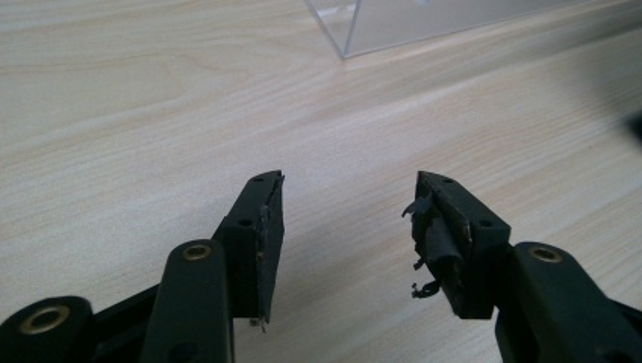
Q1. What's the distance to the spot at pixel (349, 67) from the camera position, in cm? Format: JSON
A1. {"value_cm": 17}

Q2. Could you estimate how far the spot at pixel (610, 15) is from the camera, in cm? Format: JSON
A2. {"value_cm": 22}

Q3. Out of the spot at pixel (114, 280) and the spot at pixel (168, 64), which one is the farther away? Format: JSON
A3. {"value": "spot at pixel (168, 64)"}

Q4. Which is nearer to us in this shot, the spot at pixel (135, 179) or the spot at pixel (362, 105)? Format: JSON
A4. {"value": "spot at pixel (135, 179)"}

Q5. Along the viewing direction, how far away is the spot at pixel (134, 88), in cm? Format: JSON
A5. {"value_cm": 15}

